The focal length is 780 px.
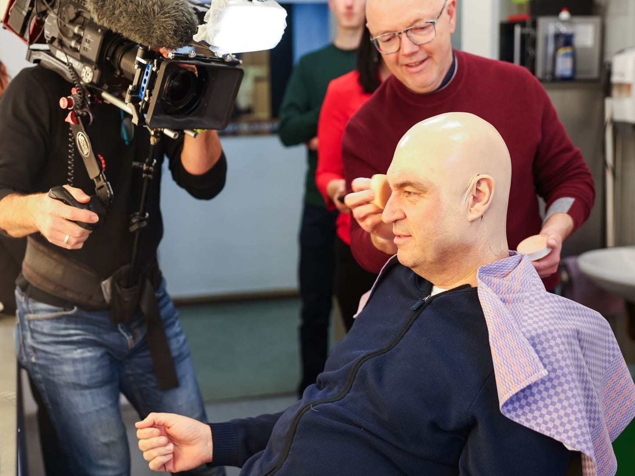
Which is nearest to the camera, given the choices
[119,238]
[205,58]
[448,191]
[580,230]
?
[448,191]

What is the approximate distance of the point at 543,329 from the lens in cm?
113

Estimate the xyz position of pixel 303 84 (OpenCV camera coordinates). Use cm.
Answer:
(-6, -61, 312)

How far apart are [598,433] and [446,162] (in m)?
0.46

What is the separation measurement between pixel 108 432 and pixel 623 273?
1.98m

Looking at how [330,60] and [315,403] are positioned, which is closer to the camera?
[315,403]

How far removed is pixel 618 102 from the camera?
10.6 feet

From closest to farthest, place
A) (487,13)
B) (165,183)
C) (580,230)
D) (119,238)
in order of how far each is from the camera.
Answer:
(119,238)
(487,13)
(580,230)
(165,183)

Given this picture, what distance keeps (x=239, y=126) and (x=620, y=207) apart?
8.17ft

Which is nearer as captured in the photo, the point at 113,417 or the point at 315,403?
the point at 315,403

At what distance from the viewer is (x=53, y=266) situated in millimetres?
1756

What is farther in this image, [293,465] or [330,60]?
[330,60]

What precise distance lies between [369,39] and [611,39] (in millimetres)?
1659

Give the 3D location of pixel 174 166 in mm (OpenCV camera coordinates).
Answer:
(-355, -177, 1932)

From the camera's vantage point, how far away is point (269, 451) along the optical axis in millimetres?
1328

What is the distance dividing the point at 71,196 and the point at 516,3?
2.59 m

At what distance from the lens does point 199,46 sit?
149 centimetres

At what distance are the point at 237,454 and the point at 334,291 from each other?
157cm

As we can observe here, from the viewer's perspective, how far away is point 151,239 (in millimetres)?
1880

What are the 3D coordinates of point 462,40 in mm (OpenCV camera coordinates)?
(552, -751, 2968)

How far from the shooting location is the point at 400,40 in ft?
5.34

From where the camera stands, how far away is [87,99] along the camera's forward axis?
63.1 inches

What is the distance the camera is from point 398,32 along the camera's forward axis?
5.32 ft
